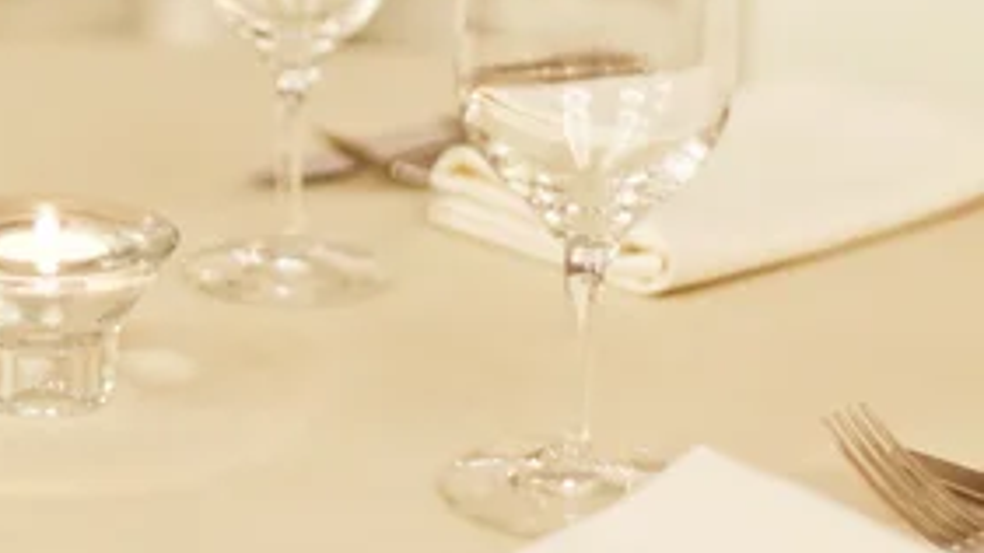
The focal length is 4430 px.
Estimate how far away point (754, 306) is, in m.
1.32
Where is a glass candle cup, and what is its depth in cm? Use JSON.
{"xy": [47, 295], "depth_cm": 123.3}
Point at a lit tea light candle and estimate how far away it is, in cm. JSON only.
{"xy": [47, 246], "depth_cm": 127.0}
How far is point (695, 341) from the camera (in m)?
1.29
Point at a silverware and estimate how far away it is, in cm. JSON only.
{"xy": [376, 152], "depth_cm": 144.4}
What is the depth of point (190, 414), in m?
1.23
